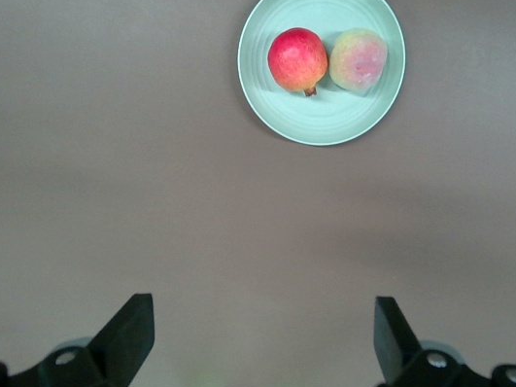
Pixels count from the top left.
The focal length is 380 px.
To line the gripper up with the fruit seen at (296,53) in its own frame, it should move 0.019 meters to the right and 0.162 meters up.
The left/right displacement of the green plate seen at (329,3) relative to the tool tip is 0.065 meters to the right.
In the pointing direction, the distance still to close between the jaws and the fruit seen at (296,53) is 0.307 meters.
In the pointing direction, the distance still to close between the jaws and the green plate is 0.373 meters.
